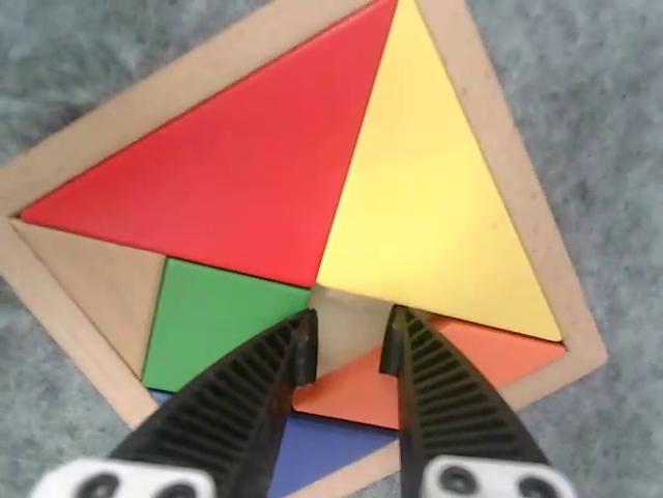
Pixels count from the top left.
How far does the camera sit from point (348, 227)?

Approximately 4.7 in.

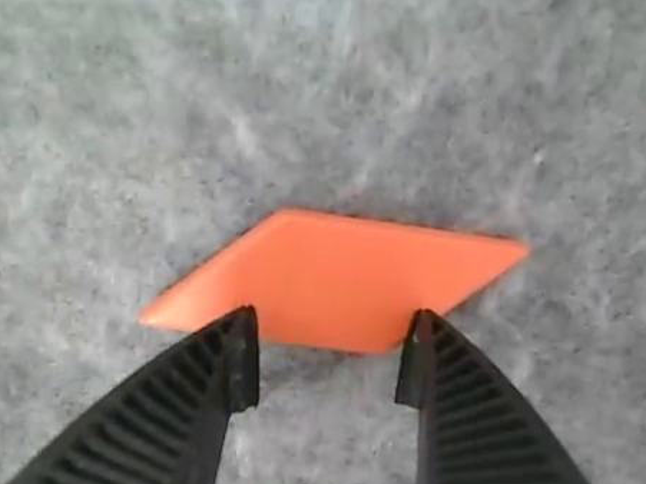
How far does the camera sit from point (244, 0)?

Approximately 4.7 in.

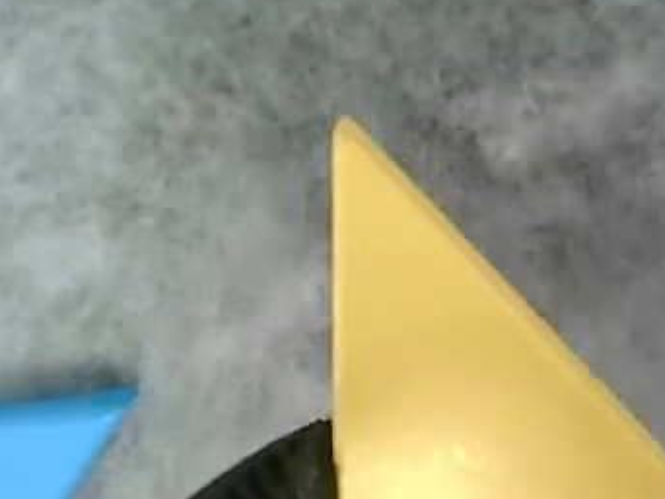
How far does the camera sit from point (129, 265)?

Approximately 6.1 in.

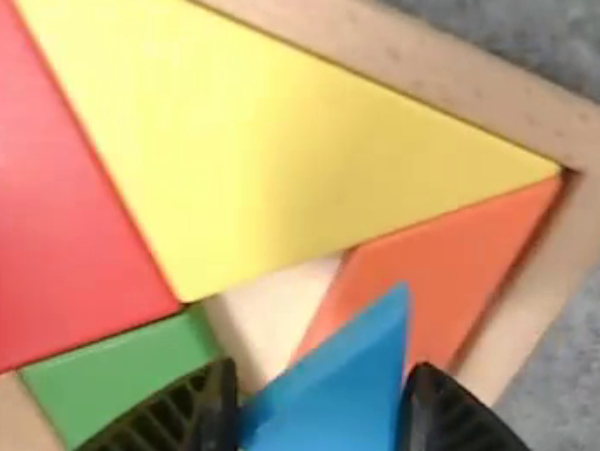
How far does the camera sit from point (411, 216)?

Approximately 5.5 in.

